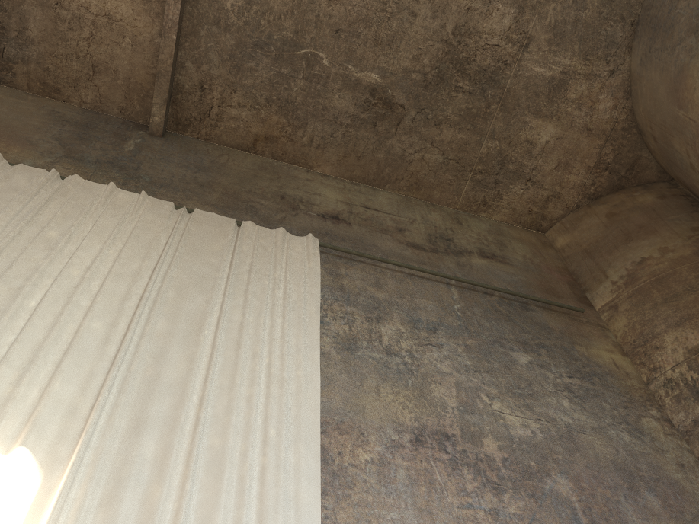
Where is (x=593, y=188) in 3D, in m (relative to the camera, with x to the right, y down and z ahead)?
(3.92, -1.16, 11.08)

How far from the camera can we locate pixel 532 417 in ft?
20.8

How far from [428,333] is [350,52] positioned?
473 cm

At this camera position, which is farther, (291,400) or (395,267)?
(395,267)

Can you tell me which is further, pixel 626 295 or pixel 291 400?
pixel 626 295

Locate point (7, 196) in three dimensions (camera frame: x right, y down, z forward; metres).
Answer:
(-3.45, -0.66, 6.82)

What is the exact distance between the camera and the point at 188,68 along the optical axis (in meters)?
10.00

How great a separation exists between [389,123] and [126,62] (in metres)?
3.89

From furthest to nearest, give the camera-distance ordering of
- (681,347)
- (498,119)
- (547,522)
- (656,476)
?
1. (498,119)
2. (681,347)
3. (656,476)
4. (547,522)

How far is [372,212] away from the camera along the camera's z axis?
989 cm

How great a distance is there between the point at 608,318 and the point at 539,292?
3.12 ft

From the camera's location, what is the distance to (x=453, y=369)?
6.70 metres

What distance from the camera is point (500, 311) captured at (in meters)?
8.22

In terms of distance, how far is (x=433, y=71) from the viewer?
10.2 metres

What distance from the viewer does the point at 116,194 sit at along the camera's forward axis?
7534 millimetres

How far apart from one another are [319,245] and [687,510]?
4669 mm

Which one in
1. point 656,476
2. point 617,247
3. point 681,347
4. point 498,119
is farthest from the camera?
point 498,119

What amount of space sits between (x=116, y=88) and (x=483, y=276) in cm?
593

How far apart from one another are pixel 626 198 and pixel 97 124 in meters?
8.04

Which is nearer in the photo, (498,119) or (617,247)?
(617,247)

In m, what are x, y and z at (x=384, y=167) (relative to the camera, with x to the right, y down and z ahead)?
(0.55, -1.46, 10.77)

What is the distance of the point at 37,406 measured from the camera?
437 cm

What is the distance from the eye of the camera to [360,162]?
1073cm
